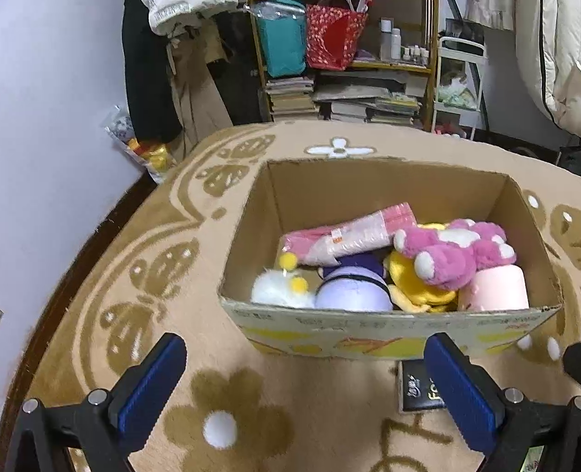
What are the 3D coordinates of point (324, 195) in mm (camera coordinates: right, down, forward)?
(33, -40, 279)

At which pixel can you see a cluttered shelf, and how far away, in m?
(346, 46), 0.837 m

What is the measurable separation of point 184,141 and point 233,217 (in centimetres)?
89.1

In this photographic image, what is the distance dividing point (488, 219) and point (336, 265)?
0.585ft

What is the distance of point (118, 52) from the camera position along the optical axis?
0.837m

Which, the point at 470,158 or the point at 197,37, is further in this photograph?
the point at 197,37

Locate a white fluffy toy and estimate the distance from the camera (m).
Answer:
(273, 288), 0.233 m

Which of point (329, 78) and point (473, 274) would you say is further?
point (329, 78)

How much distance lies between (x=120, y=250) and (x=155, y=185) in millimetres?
1040

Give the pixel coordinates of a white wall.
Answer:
(25, 137)

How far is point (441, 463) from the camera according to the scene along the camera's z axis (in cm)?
15.4

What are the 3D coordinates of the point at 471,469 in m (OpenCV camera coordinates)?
(0.154, 0.200, 0.142)

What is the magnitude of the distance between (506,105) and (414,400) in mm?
1528

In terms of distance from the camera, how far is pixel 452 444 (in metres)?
0.164

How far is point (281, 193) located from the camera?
28.4 cm

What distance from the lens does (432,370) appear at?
0.297ft

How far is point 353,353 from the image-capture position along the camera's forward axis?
219mm

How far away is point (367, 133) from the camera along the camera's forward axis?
507 mm

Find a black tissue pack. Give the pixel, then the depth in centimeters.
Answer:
(419,388), 19.0 centimeters

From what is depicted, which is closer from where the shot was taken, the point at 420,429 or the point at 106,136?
the point at 420,429

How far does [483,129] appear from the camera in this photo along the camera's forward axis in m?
1.153

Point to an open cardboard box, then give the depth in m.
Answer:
[382, 330], 0.166 m

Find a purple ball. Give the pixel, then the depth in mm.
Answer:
[350,293], 221 mm
